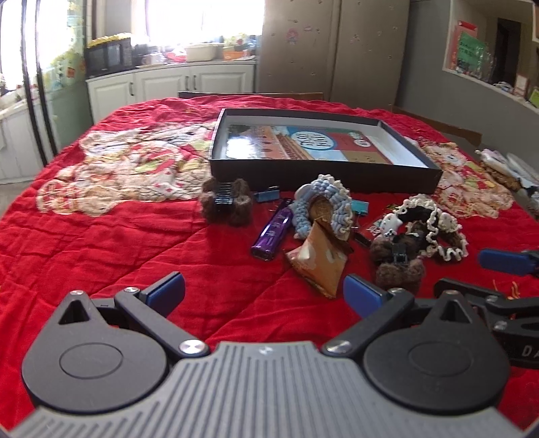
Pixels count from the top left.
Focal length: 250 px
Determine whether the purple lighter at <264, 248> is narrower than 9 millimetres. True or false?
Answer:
false
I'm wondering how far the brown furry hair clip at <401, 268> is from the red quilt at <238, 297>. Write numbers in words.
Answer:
one hundred twenty-eight millimetres
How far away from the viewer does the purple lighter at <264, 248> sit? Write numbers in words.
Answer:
two hundred twelve millimetres
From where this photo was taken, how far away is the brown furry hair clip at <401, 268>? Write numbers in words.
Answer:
one hundred seventy-four millimetres
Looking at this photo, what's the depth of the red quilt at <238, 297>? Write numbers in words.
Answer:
one hundred eighty-one millimetres
